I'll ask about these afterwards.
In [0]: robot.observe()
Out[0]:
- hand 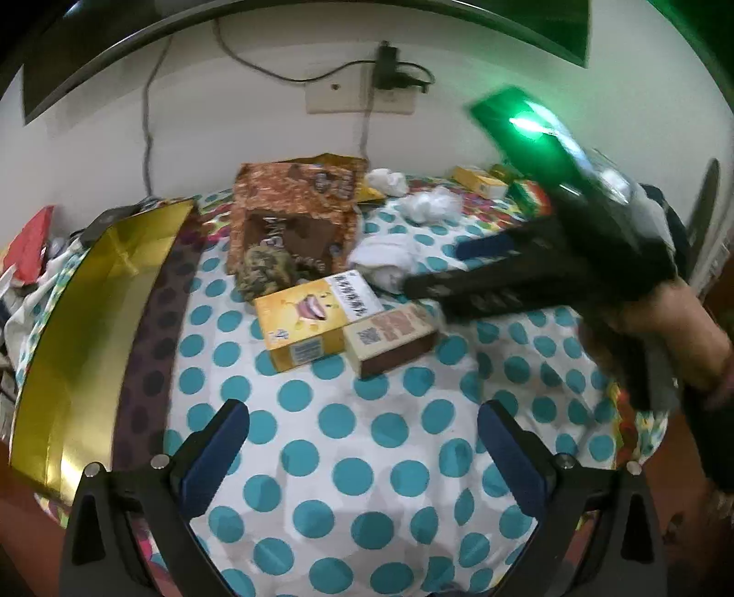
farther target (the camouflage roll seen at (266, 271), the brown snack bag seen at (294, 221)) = the brown snack bag
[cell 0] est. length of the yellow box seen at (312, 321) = 0.085 m
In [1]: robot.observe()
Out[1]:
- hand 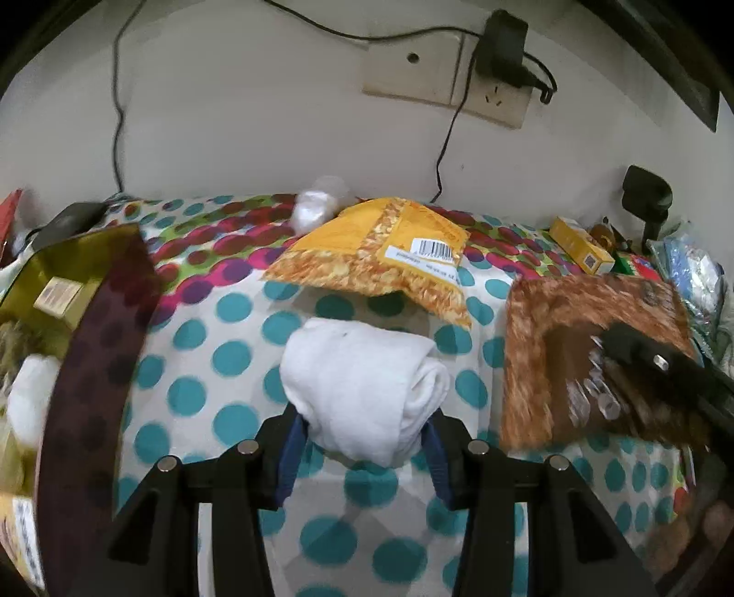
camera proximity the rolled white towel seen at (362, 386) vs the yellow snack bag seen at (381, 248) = the rolled white towel
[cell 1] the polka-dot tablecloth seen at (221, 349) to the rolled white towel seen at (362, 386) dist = 0.100 m
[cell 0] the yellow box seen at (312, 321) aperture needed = 0.057 m
